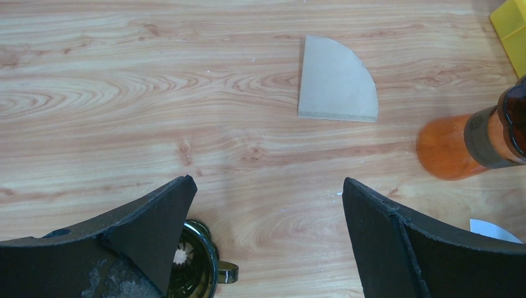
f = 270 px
Do you know how far the fingertips are from the orange carafe? A rough figure will do. Answer: 273 millimetres
